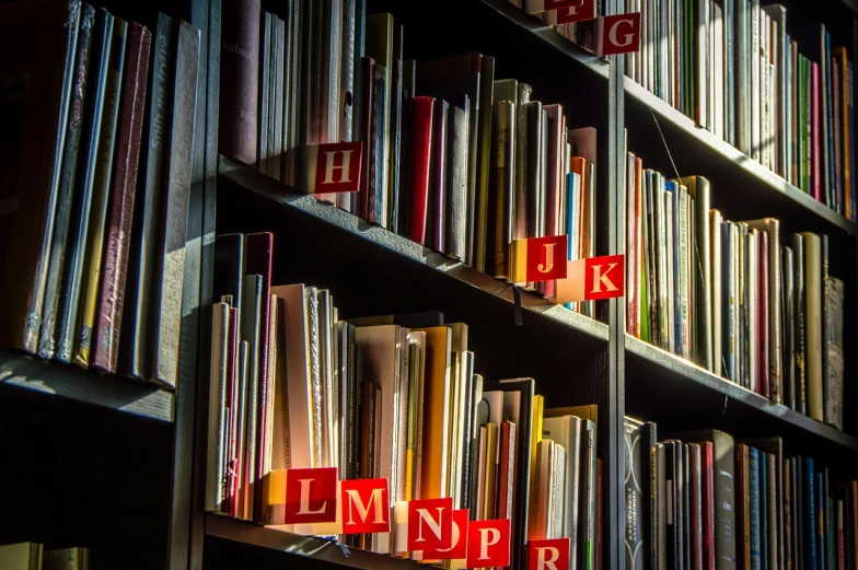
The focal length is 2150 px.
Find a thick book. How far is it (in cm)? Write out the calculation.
Position in the image: (150, 209)
Edges: (134, 376), (166, 15)
Apparent span = sqrt((166 - 134)^2 + (376 - 15)^2) = 362 px
Actual span ≈ 31.6 cm
Depth = focal length * actual span / apparent span = 2150 * 31.6 / 362 = 187.7 cm
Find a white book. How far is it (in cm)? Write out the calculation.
Position in the image: (217, 408)
Edges: (215, 511), (221, 303)
Apparent span = sqrt((221 - 215)^2 + (511 - 303)^2) = 208 px
Actual span ≈ 18.8 cm
Depth = focal length * actual span / apparent span = 2150 * 18.8 / 208 = 194.3 cm
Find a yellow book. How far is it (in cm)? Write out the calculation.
Position in the image: (101, 201)
Edges: (81, 365), (120, 21)
Apparent span = sqrt((120 - 81)^2 + (365 - 21)^2) = 346 px
Actual span ≈ 29.4 cm
Depth = focal length * actual span / apparent span = 2150 * 29.4 / 346 = 182.7 cm
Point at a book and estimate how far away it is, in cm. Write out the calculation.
Position in the image: (120, 201)
Edges: (104, 369), (140, 27)
Apparent span = sqrt((140 - 104)^2 + (369 - 27)^2) = 344 px
Actual span ≈ 29.5 cm
Depth = focal length * actual span / apparent span = 2150 * 29.5 / 344 = 184.4 cm
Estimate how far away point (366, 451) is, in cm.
217.2
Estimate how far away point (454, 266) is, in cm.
233.2
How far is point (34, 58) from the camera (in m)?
1.819
